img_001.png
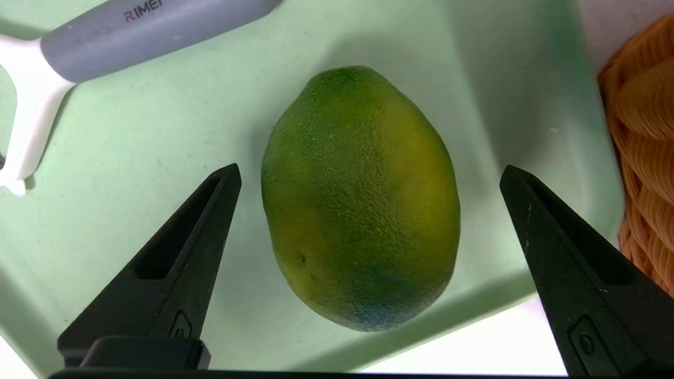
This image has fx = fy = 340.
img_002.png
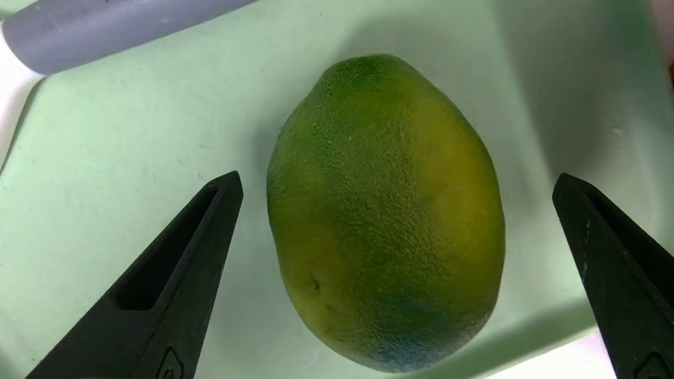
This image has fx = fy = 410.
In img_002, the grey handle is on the left.
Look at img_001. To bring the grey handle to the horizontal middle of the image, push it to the right.
